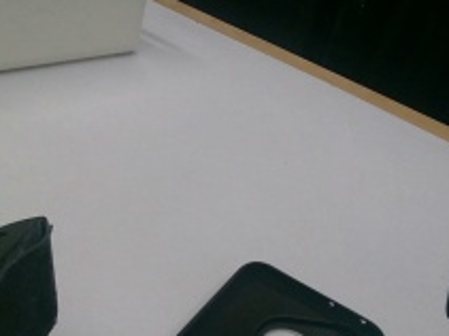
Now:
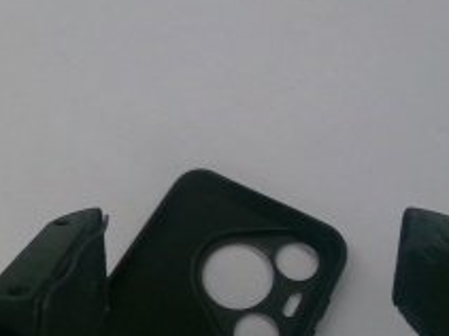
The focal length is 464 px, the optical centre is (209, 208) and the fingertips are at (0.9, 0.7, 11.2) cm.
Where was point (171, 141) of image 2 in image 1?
[230, 248]
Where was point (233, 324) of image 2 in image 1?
out of view
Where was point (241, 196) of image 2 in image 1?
[294, 290]
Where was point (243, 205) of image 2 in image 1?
[294, 298]
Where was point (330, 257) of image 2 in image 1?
out of view
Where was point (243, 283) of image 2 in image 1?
out of view
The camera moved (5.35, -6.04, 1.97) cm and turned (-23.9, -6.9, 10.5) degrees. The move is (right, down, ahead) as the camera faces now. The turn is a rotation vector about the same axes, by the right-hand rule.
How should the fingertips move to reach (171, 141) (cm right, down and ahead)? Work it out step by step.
In image 1: (230, 248)
Lens distortion: small
Corrected for the turn = (230, 248) rotated by (23.9, 6.9, -10.5) degrees = (279, 38)
Disparity in x = 279 − 171 = 108 px
Pixels from centre = 279 − 209 = 70 px
Depth = (focal length × move right − pixels from centre × move ahead) ÷ disparity = (464 × 5.35 − 70 × 1.97) ÷ 108 = (2482.4 − 137.9) ÷ 108 = 2344.5 ÷ 108 = 21.7 cm
Right of the camera = (x − centre x) × depth ÷ focal length = (171 − 209) × 21.7 ÷ 464 = -1.8 cm
Down from the camera = (y − centre y) × depth ÷ focal length = (141 − 208) × 21.7 ÷ 464 = -3.1 cm
Offset = (right, down, depth) − fingertips = (-1.8, -3.1, 21.7) − (0.9, 0.7, 11.2) = (-2.7, -3.8, 10.5) cm
Is that point where the fingertips would close? no
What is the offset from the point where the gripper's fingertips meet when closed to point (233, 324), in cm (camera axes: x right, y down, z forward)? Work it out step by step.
In image 1: out of view, so can't triangulate
Depth by eye ≈ 17.9 cm
Right of the camera = (x − centre x) × depth ÷ focal length = (233 − 209) × 17.9 ÷ 464 = 0.9 cm
Down from the camera = (y − centre y) × depth ÷ focal length = (324 − 208) × 17.9 ÷ 464 = 4.5 cm
Offset = (right, down, depth) − fingertips = (0.9, 4.5, 17.9) − (0.9, 0.7, 11.2) = (0.0, 3.8, 6.7) cm
Is that point where the fingertips would close? no
